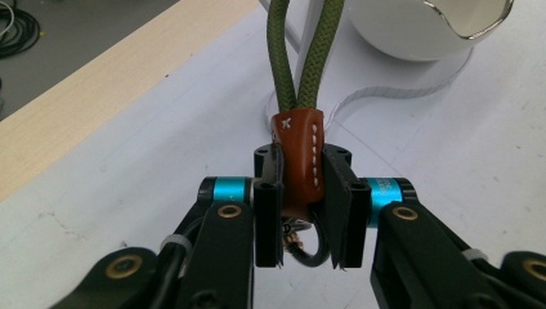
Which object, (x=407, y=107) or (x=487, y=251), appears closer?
(x=487, y=251)

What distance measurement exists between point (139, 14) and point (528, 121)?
123.8 centimetres

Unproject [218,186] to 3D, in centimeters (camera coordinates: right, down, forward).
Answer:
(-1.6, 0.9, 8.4)

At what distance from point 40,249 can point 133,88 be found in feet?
0.511

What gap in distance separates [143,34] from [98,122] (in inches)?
4.33

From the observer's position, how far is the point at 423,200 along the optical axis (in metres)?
0.231

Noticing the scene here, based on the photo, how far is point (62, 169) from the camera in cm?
22.5

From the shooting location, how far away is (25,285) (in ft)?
0.643

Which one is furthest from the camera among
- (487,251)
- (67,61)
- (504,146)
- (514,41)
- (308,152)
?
(67,61)

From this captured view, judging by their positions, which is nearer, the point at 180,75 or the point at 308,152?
the point at 308,152

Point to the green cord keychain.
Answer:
[317, 59]

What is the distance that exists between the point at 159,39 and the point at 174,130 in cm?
12.2

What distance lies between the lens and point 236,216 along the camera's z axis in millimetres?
68

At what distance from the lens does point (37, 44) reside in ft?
3.346

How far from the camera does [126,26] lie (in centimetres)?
106.5

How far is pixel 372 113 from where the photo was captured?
0.843 ft

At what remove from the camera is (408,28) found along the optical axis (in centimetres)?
20.5

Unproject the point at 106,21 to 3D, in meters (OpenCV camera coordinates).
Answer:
(-0.645, -0.515, 1.070)
